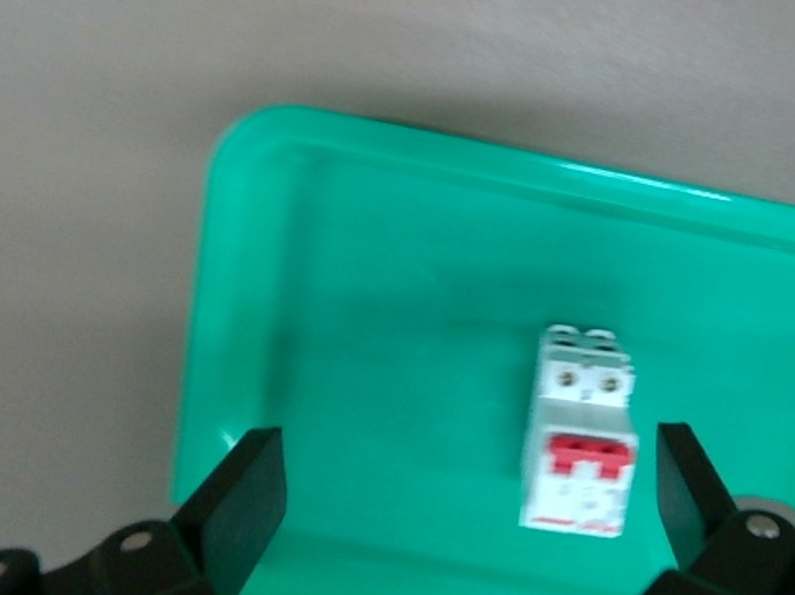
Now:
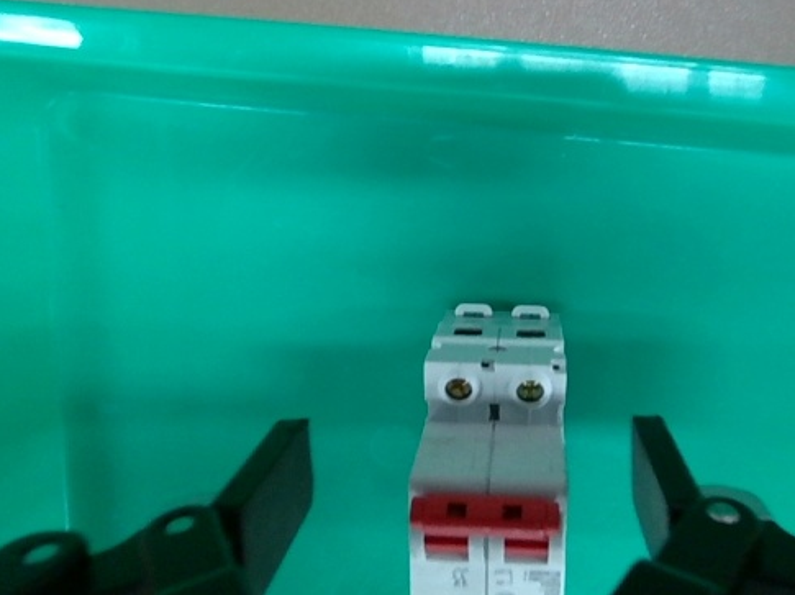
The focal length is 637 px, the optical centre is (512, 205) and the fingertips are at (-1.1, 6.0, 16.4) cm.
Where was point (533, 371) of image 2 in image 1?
[613, 371]
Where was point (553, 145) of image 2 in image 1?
[631, 229]
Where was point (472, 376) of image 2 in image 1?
[576, 371]
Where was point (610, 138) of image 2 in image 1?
[665, 228]
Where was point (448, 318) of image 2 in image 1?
[549, 333]
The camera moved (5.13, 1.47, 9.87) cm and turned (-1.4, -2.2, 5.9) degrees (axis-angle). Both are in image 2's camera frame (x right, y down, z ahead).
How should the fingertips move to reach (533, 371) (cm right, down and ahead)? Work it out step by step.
In image 1: (613, 371)
Lens distortion: small
Without the rotation = (613, 371) rotated by (1.4, 2.2, -5.9) degrees = (653, 343)
Disparity in x = 653 - 533 = 120 px
Pixels from centre = 653 - 512 = 141 px
Depth = (focal length * move right - pixels from centre * move ahead) / disparity = (637 * 5.13 - 141 * 9.87) / 120 = (3267.81 - 1391.67) / 120 = 1876.14 / 120 = 15.6 cm
Right of the camera = (x - centre x) * depth / focal length = (533 - 512) * 15.6 / 637 = 0.5 cm
Down from the camera = (y - centre y) * depth / focal length = (371 - 205) * 15.6 / 637 = 4.1 cm
From the fingertips = (right, down, depth) - fingertips = (0.5, 4.1, 15.6) - (-1.1, 6.0, 16.4) = (1.6, -1.9, -0.8) cm
Between the fingers? no
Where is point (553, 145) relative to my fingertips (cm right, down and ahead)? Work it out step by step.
In image 1: (631, 229)
Lens distortion: small
Without the rotation = (631, 229) rotated by (1.4, 2.2, -5.9) degrees = (657, 200)
Disparity in x = 657 - 553 = 104 px
Pixels from centre = 657 - 512 = 145 px
Depth = (focal length * move right - pixels from centre * move ahead) / disparity = (637 * 5.13 - 145 * 9.87) / 104 = (3267.81 - 1431.15) / 104 = 1836.66 / 104 = 17.7 cm
Right of the camera = (x - centre x) * depth / focal length = (553 - 512) * 17.7 / 637 = 1.1 cm
Down from the camera = (y - centre y) * depth / focal length = (145 - 205) * 17.7 / 637 = -1.7 cm
From the fingertips = (right, down, depth) - fingertips = (1.1, -1.7, 17.7) - (-1.1, 6.0, 16.4) = (2.2, -7.7, 1.3) cm
Between the fingers? no
